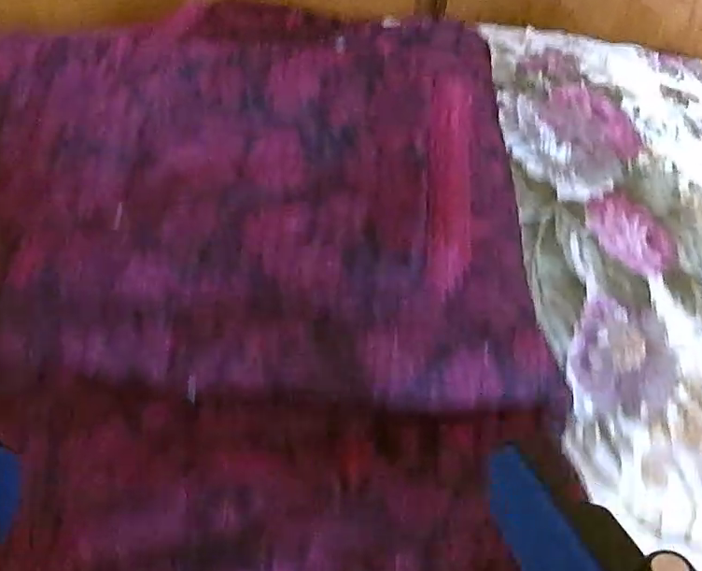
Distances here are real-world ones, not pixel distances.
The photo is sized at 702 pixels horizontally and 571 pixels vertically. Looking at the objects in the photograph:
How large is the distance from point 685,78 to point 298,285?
406 millimetres

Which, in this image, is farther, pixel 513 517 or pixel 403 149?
pixel 403 149

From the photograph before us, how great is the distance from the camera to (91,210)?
0.155 m

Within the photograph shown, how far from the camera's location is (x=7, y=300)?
14.3 centimetres

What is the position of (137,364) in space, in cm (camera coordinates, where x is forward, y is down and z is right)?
(14.7, 2.1, -5.7)

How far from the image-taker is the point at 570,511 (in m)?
0.087

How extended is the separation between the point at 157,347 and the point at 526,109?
24.6cm

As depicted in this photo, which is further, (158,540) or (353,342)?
(353,342)

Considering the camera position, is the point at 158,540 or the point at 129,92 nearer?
the point at 158,540

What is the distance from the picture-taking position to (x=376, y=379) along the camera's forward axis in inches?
6.01

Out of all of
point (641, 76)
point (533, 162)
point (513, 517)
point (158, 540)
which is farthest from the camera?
point (641, 76)

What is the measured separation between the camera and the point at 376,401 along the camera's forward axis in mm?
153

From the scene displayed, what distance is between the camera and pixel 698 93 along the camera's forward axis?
0.374 m

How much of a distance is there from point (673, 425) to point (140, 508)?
0.611 feet

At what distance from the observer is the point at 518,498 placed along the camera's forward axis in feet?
0.335

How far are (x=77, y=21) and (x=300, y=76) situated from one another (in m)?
0.282

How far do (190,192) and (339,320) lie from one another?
0.057 m

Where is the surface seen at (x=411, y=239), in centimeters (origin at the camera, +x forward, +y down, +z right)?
(16.4, -1.3, 1.7)

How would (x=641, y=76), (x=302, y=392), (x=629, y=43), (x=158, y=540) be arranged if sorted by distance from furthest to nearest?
(x=629, y=43), (x=641, y=76), (x=302, y=392), (x=158, y=540)

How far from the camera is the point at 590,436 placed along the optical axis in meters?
0.183

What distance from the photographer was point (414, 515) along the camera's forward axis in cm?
13.9

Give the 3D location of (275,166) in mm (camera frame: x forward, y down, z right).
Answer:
(169, -35, -22)
